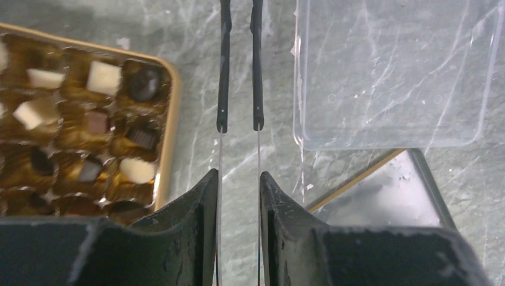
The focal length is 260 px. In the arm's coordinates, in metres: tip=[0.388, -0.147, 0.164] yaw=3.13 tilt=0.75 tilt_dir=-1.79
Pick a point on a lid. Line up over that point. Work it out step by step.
Lid: pixel (395, 56)
Spot straight below the gripper: (222, 140)
Gap right in the image ≈ 0.202 m
Gap up in the image ≈ 0.099 m
Image right, in the arm's axes = (cos(yaw), sin(yaw)) = (cos(3.13), sin(3.13)) = (-1.000, 0.012)
Image up, in the arm's axes = (-sin(yaw), cos(yaw)) = (-0.012, -1.000)
Move = gap right × image right + gap up × image up = 0.202 × (-1.000, 0.012) + 0.099 × (-0.012, -1.000) = (-0.203, -0.097) m
Target = tip + move = (0.388, -0.147) + (-0.203, -0.097) = (0.185, -0.244) m
Length of the move = √((-0.203)² + (-0.097)²) = 0.225 m
Lined up to begin with (within 0.02 m)? 0.225 ≥ 0.02, so no
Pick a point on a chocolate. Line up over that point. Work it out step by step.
Chocolate: pixel (146, 80)
Spot straight below the gripper: (222, 140)
Gap right in the image ≈ -0.074 m
Gap up in the image ≈ 0.062 m
Image right, in the arm's axes = (cos(yaw), sin(yaw)) = (cos(3.13), sin(3.13)) = (-1.000, 0.012)
Image up, in the arm's axes = (-sin(yaw), cos(yaw)) = (-0.012, -1.000)
Move = gap right × image right + gap up × image up = -0.074 × (-1.000, 0.012) + 0.062 × (-0.012, -1.000) = (0.073, -0.063) m
Target = tip + move = (0.388, -0.147) + (0.073, -0.063) = (0.461, -0.210) m
Length of the move = √(0.073² + (-0.063)²) = 0.096 m
Lined up to begin with (within 0.02 m)? 0.096 ≥ 0.02, so no
